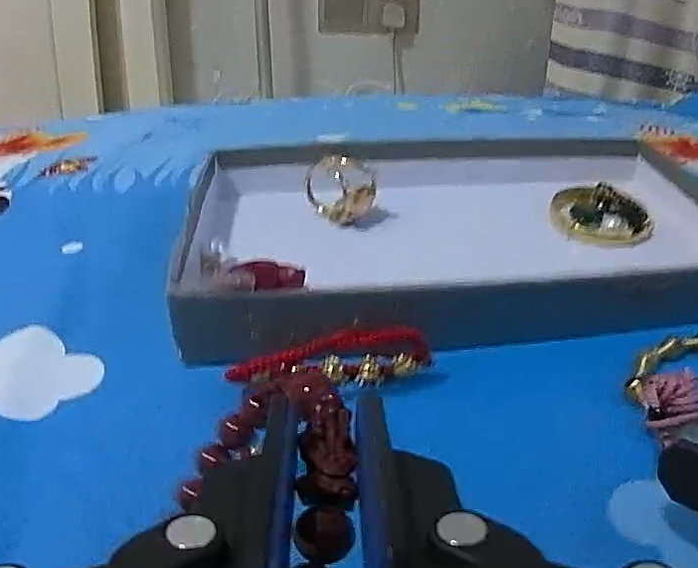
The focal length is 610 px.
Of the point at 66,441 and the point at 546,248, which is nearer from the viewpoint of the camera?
the point at 66,441

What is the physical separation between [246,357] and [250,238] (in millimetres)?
106

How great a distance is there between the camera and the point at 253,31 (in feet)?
3.260

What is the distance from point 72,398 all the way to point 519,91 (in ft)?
3.463

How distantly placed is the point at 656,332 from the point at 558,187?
158 mm

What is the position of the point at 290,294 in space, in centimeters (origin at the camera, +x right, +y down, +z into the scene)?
(-2.1, 0.4, 22.2)

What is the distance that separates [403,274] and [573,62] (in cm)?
66.2

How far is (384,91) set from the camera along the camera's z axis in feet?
3.508

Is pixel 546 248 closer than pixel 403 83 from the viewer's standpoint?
Yes

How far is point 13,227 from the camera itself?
0.352 m

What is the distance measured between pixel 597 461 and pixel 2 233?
1.162 feet

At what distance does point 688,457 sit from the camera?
0.136 metres

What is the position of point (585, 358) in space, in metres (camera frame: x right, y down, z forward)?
(0.097, 0.031, 0.238)

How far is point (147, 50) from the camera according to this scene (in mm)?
936

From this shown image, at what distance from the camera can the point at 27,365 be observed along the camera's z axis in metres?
0.233

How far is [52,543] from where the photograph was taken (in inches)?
6.22

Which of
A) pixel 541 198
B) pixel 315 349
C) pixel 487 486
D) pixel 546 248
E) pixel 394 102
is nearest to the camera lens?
pixel 487 486

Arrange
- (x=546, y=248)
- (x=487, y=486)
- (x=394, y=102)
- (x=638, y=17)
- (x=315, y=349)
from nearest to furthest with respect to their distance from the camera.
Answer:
(x=487, y=486) → (x=315, y=349) → (x=546, y=248) → (x=394, y=102) → (x=638, y=17)

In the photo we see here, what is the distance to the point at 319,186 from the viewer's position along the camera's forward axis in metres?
0.372

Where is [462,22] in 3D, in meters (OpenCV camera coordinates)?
(0.208, -0.467, 1.019)

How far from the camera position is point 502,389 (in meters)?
0.224

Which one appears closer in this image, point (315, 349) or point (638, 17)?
point (315, 349)

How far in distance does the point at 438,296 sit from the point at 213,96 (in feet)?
3.036
